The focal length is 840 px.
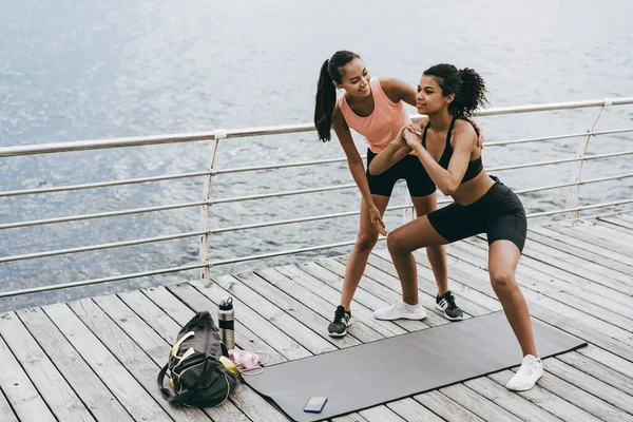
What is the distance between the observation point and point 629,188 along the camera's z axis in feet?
68.7

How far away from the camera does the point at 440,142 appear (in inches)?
157

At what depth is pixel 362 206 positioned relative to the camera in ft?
14.5

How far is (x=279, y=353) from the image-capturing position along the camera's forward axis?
4328 mm

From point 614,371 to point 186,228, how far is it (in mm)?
16119

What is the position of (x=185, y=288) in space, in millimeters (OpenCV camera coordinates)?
(-811, 479, 5211)

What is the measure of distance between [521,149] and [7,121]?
14.5 m

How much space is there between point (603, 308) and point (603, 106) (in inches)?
78.2

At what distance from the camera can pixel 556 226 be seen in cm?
648

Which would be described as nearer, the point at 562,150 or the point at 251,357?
the point at 251,357

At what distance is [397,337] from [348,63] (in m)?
1.49

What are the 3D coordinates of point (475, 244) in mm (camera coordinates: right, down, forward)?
(1142, 239, 6066)

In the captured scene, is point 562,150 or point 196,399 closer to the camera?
point 196,399

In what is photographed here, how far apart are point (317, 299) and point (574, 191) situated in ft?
8.67

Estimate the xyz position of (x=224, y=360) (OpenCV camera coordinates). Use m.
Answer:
(-0.43, 0.70, 3.95)

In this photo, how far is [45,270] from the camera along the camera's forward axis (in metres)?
18.8

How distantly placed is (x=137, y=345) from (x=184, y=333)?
0.41m

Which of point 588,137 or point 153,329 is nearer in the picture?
point 153,329

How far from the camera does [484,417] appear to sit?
368cm

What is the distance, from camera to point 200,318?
4.16 meters

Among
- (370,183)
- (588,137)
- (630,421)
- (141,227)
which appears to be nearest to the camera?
(630,421)

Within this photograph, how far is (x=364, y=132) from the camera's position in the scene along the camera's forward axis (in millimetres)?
4270

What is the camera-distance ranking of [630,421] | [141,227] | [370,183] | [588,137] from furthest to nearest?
[141,227], [588,137], [370,183], [630,421]
